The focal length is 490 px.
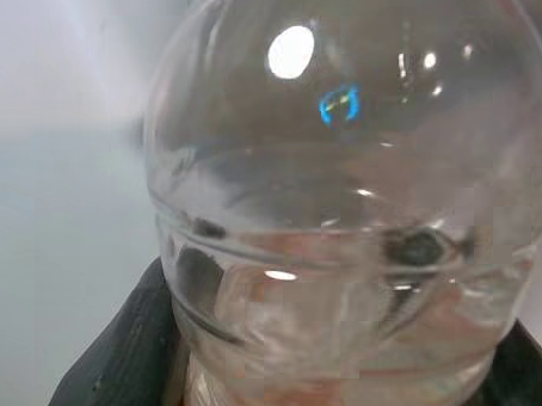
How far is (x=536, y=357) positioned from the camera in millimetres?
66

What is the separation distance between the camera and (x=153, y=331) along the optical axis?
6.7 cm

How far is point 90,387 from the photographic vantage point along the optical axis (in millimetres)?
61

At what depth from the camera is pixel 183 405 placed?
0.067m

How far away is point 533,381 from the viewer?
0.063 metres

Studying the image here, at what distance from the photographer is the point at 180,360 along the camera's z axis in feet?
0.223

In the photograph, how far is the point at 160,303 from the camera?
7.1 cm
